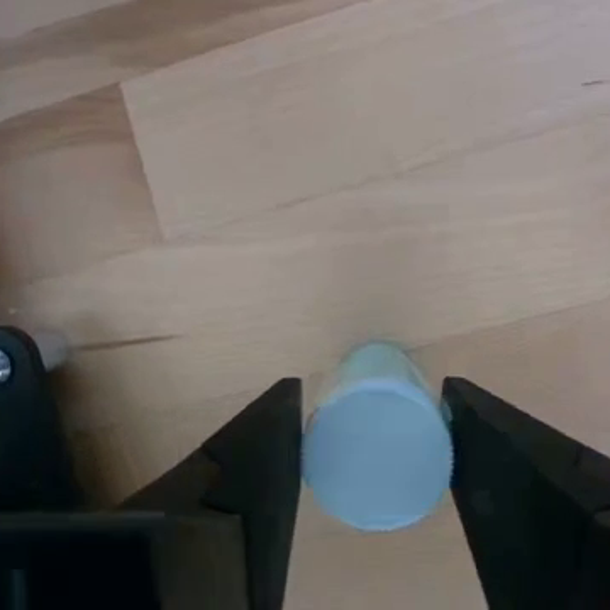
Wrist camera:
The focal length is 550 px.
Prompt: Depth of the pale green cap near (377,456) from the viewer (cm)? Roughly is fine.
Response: 9 centimetres or so.

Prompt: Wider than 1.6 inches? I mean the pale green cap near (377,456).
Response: nope

